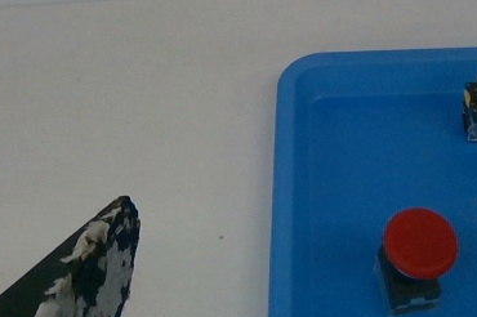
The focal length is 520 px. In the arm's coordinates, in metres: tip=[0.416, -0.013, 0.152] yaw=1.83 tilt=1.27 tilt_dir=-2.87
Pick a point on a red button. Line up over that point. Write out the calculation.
Red button: at (418, 249)
Where the gripper would land: below the image
Offset right in the image ≈ 0.039 m
Offset up in the image ≈ 0.069 m
Image right, in the arm's axes = (cos(yaw), sin(yaw)) = (cos(1.83), sin(1.83)) = (-0.256, 0.967)
Image up, in the arm's axes = (-sin(yaw), cos(yaw)) = (-0.967, -0.256)
Move = offset right * image right + offset up * image up = 0.039 * (-0.256, 0.967) + 0.069 * (-0.967, -0.256) = (-0.077, 0.020) m
Target = tip + move = (0.416, -0.013) + (-0.077, 0.020) = (0.339, 0.007) m
Distance to move = sqrt((-0.077)^2 + 0.020^2) = 0.080 m
Already lined up (within 0.02 m)? 0.080 >= 0.02, so no
